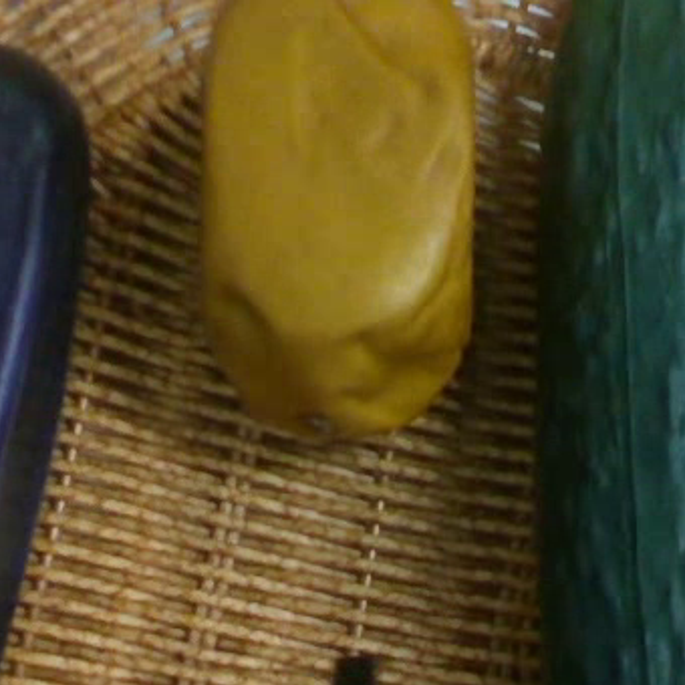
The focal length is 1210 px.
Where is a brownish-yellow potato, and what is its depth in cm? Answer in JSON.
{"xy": [343, 200], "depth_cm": 19.8}
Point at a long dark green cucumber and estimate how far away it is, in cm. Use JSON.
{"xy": [651, 446], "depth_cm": 20.0}
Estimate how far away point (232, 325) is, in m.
0.204
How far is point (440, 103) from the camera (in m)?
0.204
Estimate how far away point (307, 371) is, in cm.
20.2
